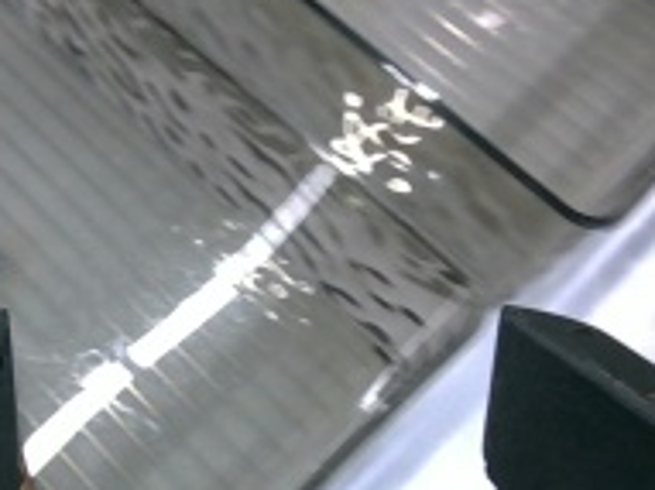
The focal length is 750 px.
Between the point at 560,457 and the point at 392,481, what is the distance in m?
0.158

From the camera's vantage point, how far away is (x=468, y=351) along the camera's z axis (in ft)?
0.852

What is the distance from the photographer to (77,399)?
0.231 metres

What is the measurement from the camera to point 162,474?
0.744ft

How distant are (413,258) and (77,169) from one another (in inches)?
4.86

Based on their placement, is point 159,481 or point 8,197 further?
point 8,197

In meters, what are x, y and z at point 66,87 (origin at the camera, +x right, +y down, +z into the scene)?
(-0.099, -0.060, 0.275)

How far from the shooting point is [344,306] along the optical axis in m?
0.258

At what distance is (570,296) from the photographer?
0.899 feet

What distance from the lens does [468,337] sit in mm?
261

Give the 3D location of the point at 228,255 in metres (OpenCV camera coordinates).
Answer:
(-0.035, 0.004, 0.259)

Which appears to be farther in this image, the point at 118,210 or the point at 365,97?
the point at 118,210

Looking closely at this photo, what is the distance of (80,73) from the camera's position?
10.93 inches

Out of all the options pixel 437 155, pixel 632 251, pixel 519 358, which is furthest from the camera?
pixel 632 251

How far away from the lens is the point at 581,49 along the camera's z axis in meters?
0.313

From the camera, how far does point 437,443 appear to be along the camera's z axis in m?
0.247

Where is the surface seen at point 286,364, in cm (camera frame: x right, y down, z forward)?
(-1.4, 4.0, 24.7)

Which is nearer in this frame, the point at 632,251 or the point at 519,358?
the point at 519,358

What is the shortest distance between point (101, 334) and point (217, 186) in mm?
67

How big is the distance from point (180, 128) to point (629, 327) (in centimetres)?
17.0

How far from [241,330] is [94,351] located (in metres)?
0.050

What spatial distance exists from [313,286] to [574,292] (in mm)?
90

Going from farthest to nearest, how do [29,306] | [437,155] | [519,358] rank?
[29,306], [437,155], [519,358]
